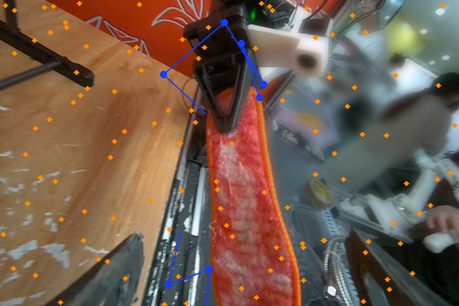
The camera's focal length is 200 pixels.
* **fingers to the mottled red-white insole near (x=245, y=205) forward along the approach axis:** 0.061 metres
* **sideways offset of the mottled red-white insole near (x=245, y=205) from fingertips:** right: 0.006 metres
